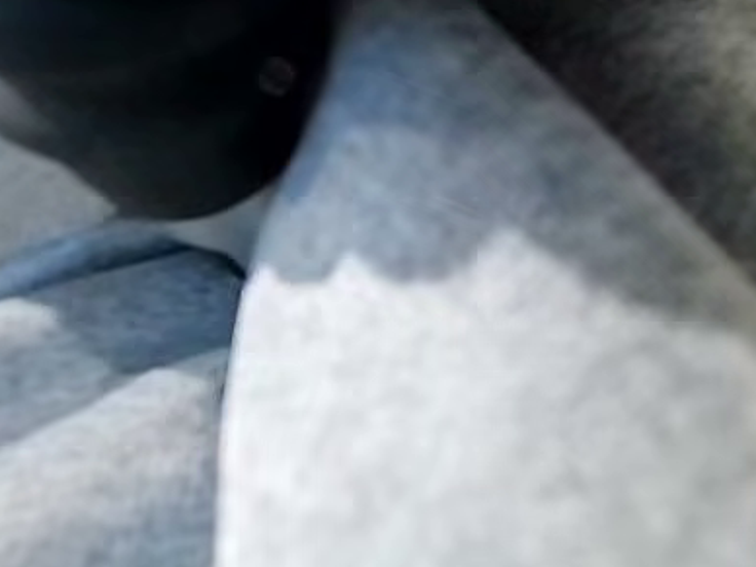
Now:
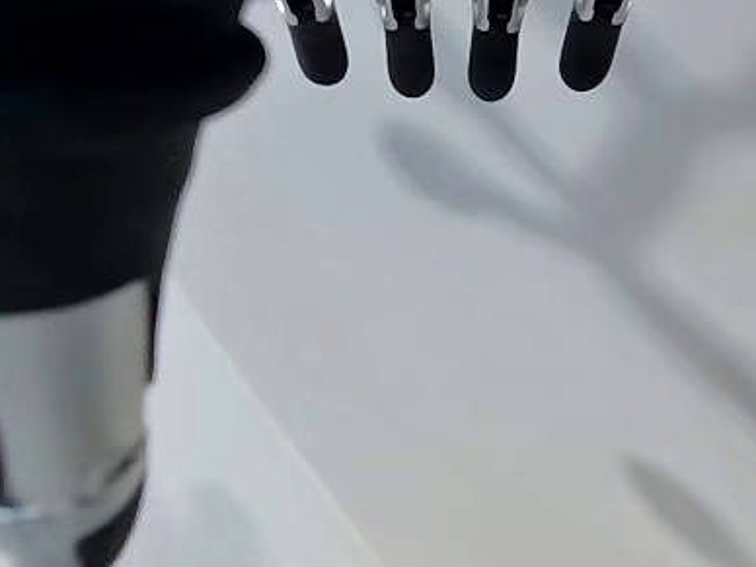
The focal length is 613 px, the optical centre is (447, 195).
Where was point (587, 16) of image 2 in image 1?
moved
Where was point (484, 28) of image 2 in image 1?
moved
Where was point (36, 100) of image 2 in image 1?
on the gripper
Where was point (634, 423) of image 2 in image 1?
out of view
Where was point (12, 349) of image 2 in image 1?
moved
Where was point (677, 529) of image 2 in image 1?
out of view
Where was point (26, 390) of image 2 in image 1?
moved
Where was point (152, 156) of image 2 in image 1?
on the gripper
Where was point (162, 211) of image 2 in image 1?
on the gripper
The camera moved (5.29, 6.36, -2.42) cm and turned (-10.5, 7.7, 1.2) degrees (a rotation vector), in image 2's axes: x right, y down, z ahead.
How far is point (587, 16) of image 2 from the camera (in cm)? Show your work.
Same point in image 1: it moved, so can't triangulate
Estimated depth ≈ 17.8 cm
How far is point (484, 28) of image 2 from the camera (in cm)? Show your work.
Same point in image 1: it moved, so can't triangulate
Estimated depth ≈ 19.2 cm
